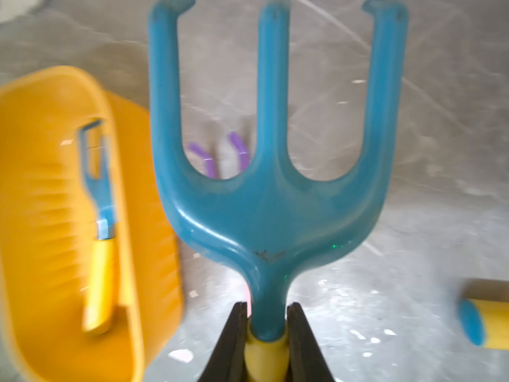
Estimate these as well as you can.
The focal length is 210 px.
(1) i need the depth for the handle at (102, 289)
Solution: ~23 cm
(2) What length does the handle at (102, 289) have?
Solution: ~10 cm
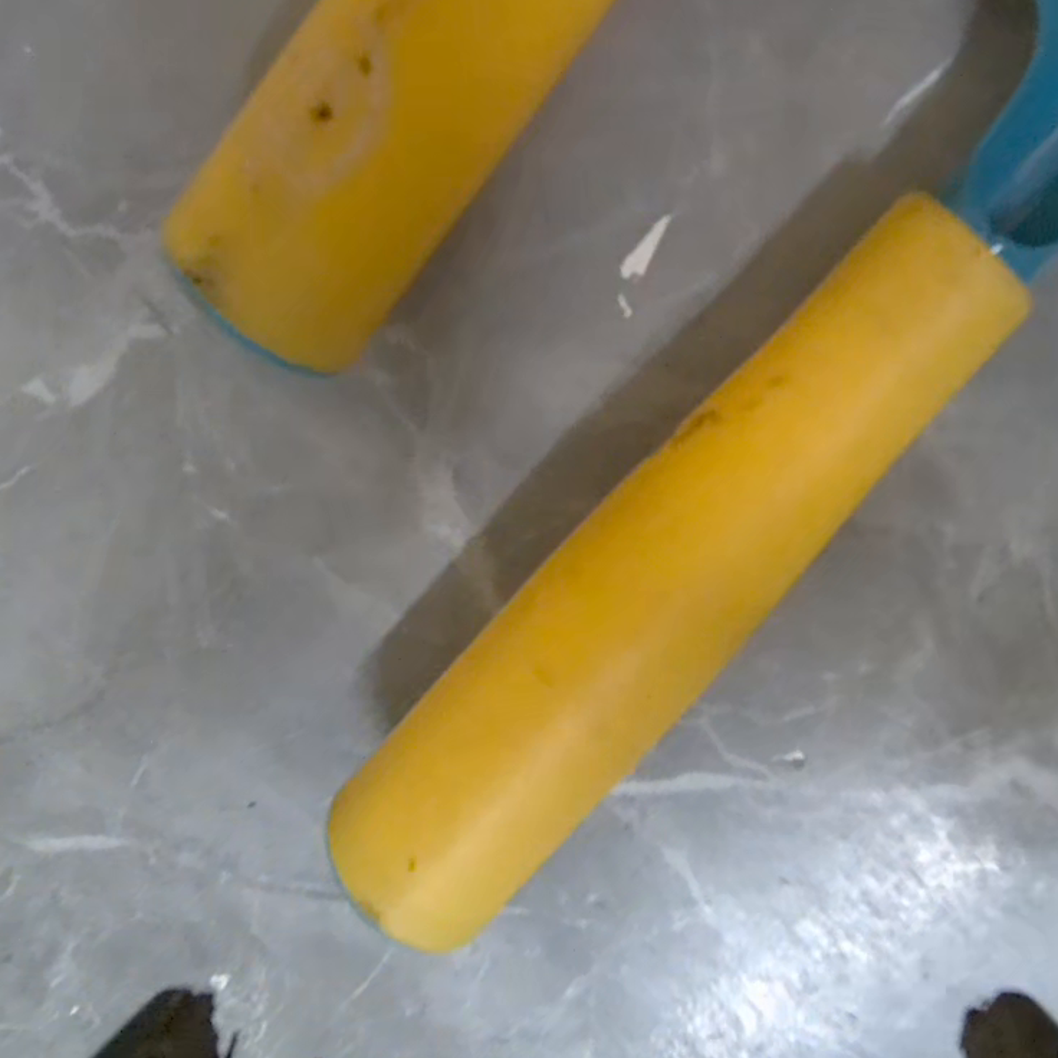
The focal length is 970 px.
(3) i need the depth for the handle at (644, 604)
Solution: ~11 cm
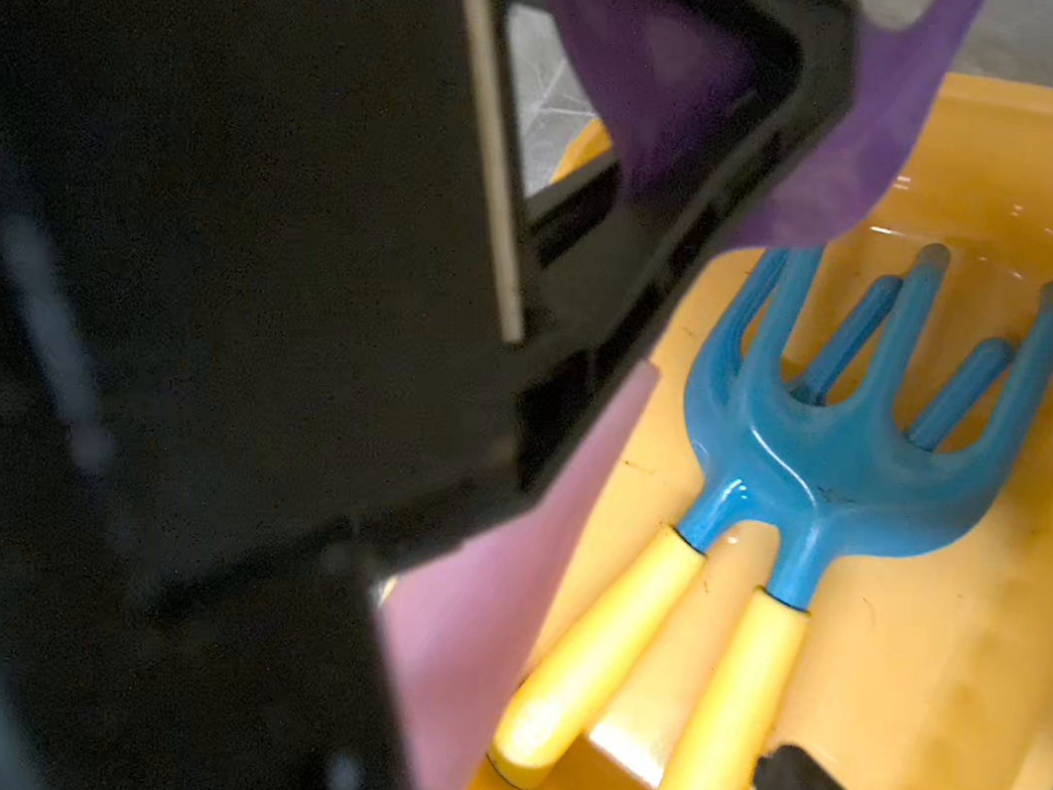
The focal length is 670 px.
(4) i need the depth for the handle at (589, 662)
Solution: ~23 cm
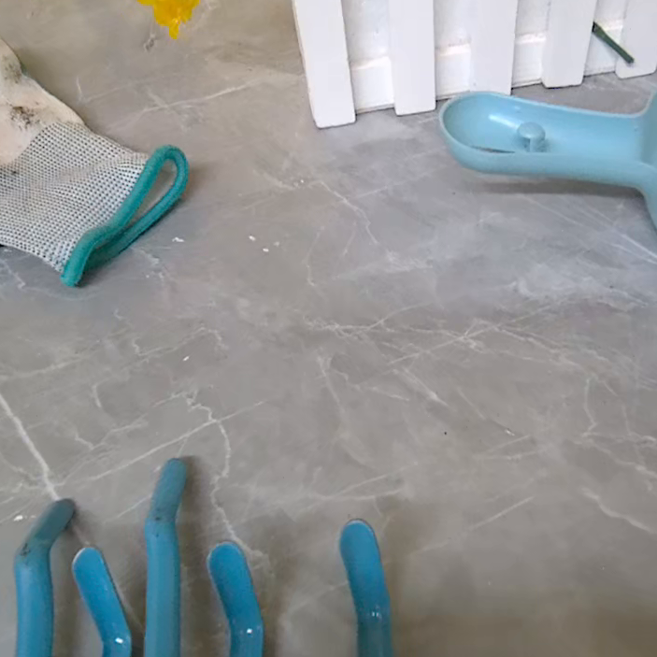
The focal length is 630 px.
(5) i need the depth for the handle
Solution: ~23 cm
